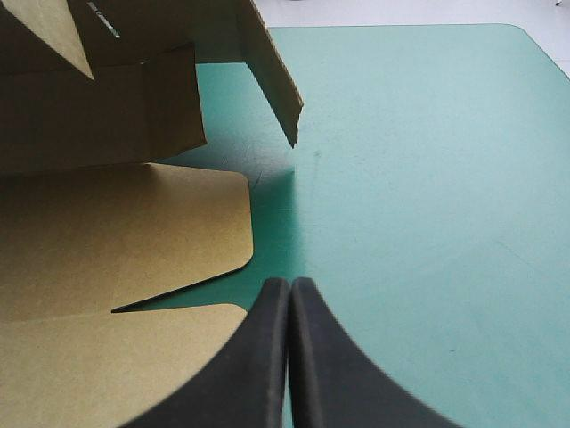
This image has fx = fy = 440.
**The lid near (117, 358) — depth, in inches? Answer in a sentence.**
Looking through the camera, the lid near (117, 358) is about 11.0 in away.

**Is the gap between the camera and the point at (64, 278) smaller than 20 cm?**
Nope.

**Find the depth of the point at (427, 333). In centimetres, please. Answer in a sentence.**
Measured from the camera, the point at (427, 333) is 28.8 cm away.

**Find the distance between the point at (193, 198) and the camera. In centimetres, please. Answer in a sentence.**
Measured from the camera, the point at (193, 198) is 39.4 cm away.

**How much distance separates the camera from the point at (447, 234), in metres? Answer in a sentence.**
Looking through the camera, the point at (447, 234) is about 0.355 m away.

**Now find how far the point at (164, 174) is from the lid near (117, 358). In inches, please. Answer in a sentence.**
The straight-line distance between the lid near (117, 358) and the point at (164, 174) is 7.4 in.

